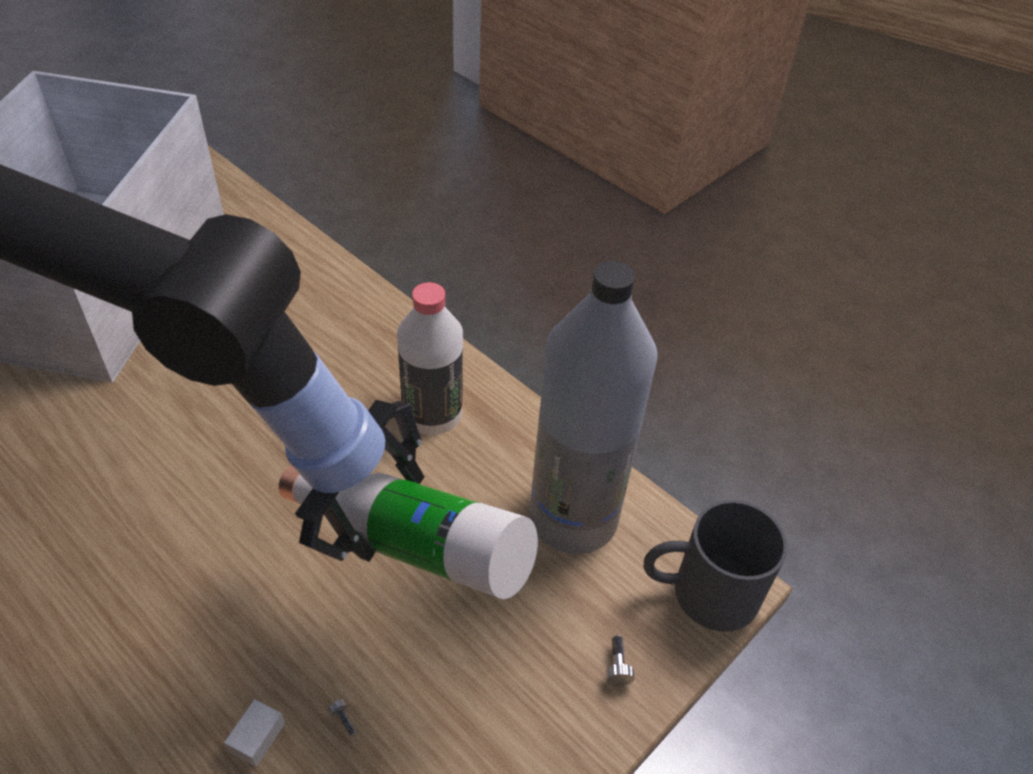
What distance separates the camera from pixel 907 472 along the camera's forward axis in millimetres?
1859

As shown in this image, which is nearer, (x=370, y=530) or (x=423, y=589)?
(x=370, y=530)

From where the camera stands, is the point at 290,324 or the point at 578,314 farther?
the point at 578,314

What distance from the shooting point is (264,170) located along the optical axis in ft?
7.98

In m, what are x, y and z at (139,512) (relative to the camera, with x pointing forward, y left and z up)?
(0.879, 0.359, -0.119)

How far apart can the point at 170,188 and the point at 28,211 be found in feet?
1.74

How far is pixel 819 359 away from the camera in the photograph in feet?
6.76

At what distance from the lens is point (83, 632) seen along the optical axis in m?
0.80

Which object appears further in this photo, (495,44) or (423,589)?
(495,44)

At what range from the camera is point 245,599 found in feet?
2.70

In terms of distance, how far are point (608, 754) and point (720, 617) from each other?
0.15 metres

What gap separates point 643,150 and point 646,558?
1.70 metres

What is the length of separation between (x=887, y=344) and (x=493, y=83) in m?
1.28

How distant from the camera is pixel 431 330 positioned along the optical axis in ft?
2.83

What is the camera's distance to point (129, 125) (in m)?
1.10

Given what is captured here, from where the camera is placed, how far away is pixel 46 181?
3.693ft

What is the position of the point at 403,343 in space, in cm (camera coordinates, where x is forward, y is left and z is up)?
(87.7, 10.8, 4.1)
